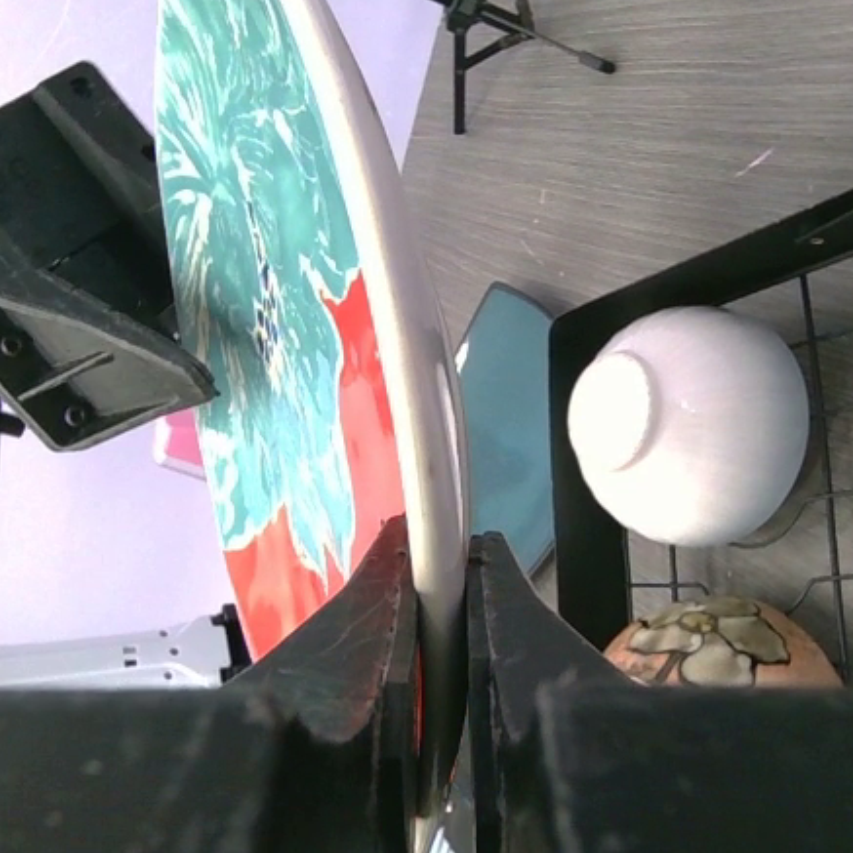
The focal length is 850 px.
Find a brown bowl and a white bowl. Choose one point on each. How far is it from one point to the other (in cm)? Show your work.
Brown bowl: pixel (721, 641), depth: about 34.3 cm
White bowl: pixel (688, 401), depth: about 35.4 cm
Difference in the image plane: about 9.9 cm
Depth difference = 35.4 - 34.3 = 1.1 cm
Total distance = sqrt(difference in the image plane^2 + depth difference^2) = sqrt(9.9^2 + 1.1^2) = 10.0 cm
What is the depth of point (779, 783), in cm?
3.1
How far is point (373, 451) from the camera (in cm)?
16.8
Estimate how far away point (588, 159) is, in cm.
56.1
